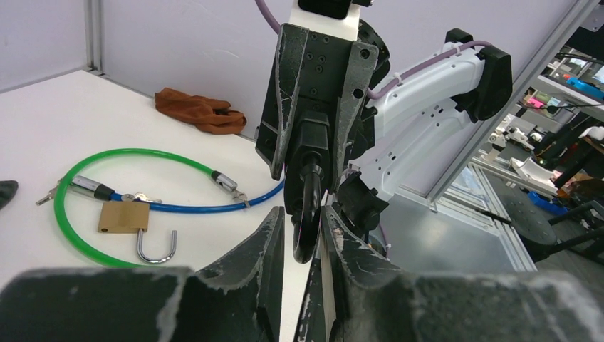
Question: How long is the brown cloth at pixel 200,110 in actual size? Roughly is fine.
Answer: 9 inches

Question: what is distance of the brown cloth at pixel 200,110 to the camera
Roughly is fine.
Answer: 30 inches

